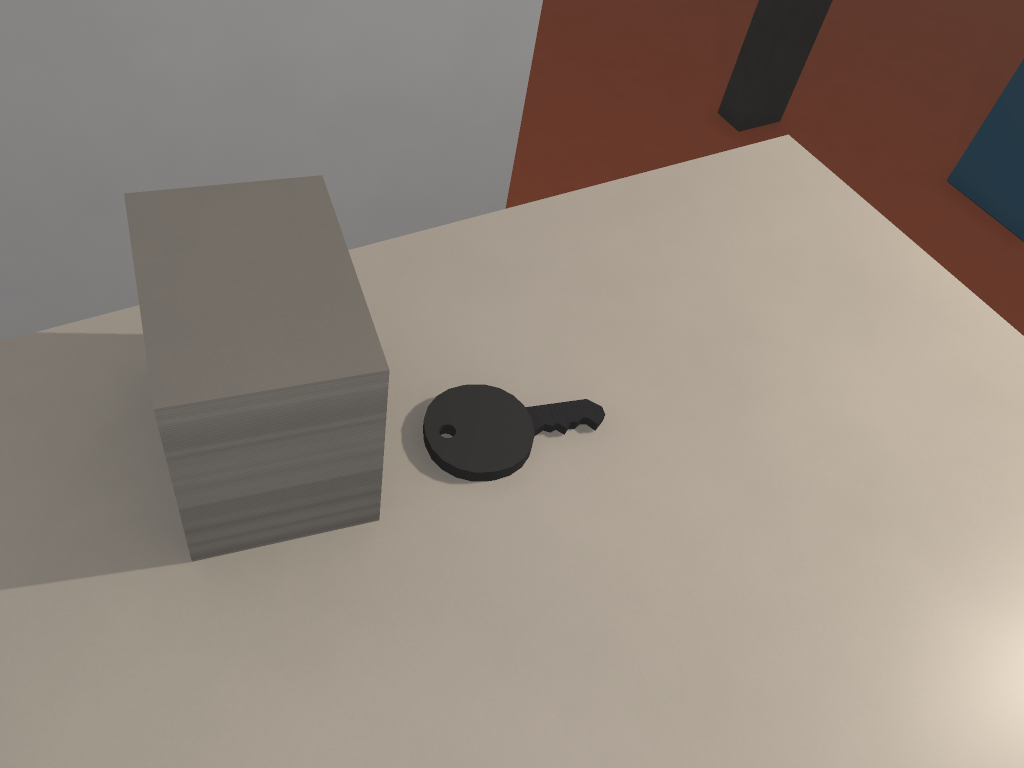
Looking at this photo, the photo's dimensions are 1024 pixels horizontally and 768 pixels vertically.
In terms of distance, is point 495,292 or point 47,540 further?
point 495,292

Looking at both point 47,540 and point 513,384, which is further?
point 513,384

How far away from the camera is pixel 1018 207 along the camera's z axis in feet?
5.886

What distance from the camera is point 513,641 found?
18.0 centimetres

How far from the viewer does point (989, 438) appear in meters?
0.237

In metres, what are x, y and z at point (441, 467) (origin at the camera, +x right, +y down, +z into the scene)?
(-0.016, 0.019, 0.204)

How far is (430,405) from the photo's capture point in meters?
0.211

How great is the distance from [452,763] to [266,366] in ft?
0.261

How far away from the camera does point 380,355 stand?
0.158m

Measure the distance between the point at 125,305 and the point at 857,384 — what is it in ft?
1.153

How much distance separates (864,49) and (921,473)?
7.681 ft

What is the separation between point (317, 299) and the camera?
0.539ft

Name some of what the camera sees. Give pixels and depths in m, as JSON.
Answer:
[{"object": "key", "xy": [494, 429], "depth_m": 0.210}]

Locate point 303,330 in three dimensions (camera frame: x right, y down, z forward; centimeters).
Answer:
(-3.7, -1.0, 15.9)

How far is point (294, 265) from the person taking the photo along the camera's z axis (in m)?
0.169

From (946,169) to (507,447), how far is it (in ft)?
6.684

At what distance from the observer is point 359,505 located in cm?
18.6

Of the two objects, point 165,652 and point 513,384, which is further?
point 513,384
